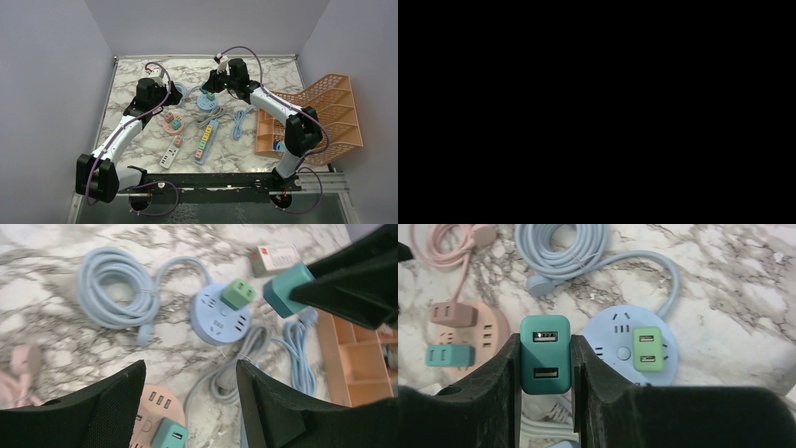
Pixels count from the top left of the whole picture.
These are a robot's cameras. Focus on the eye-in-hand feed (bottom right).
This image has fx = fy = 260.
1.1 cm of clearance, enough for the light teal plug at column 449, row 355?
1) No
2) Yes
1

Check whether the light green plug at column 648, row 349 measures more than 5 cm from side to side.
1) Yes
2) No
2

What would a ruler say the light green plug at column 648, row 349 is, lengthwise?
1) 2.4 cm
2) 1.5 cm
3) 0.9 cm
4) 3.9 cm
4

distance from camera to the pink round socket at column 488, row 324?
1) 19.8 cm
2) 34.9 cm
2

